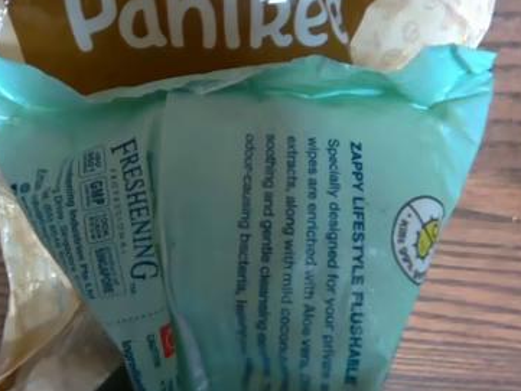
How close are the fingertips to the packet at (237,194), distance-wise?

about 4.2 cm

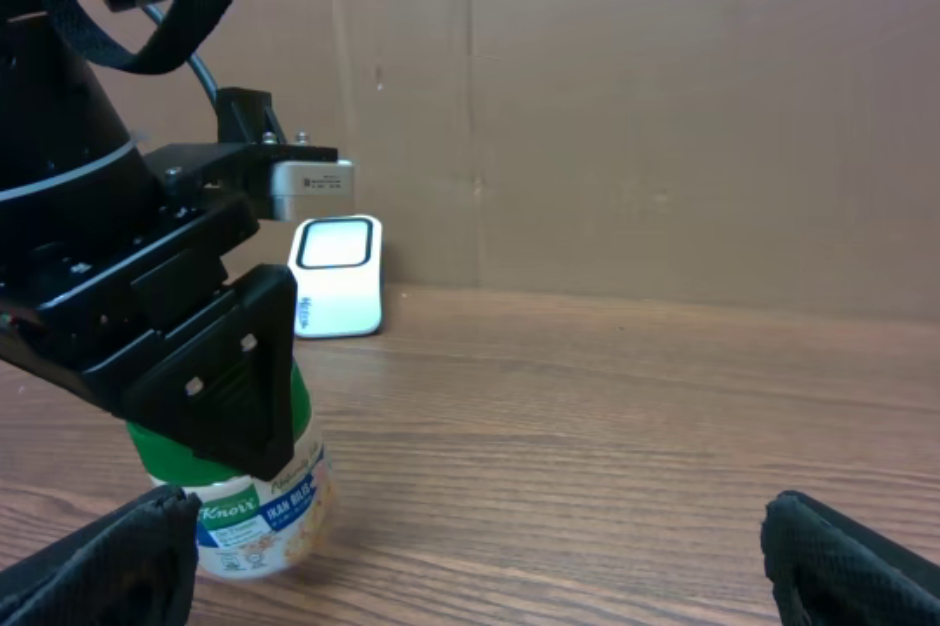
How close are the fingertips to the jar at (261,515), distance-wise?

about 16.2 cm

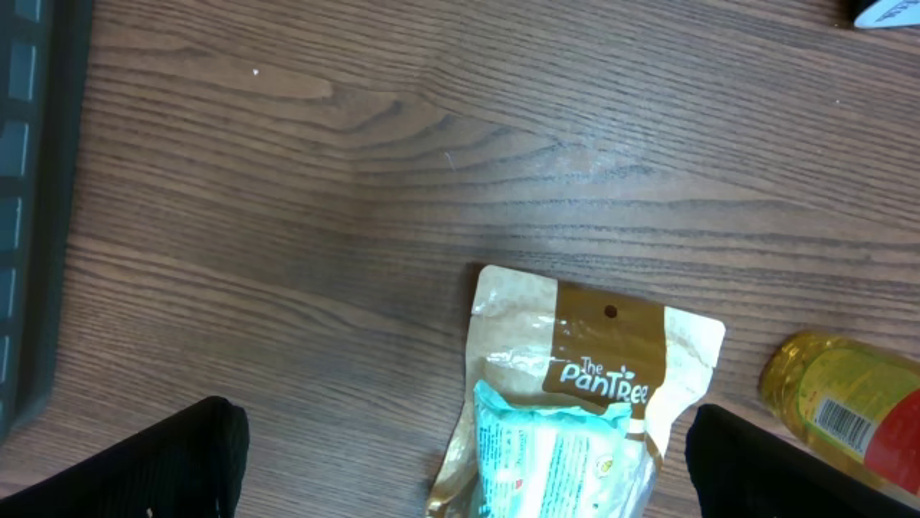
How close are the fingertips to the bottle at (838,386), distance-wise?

about 23.6 cm

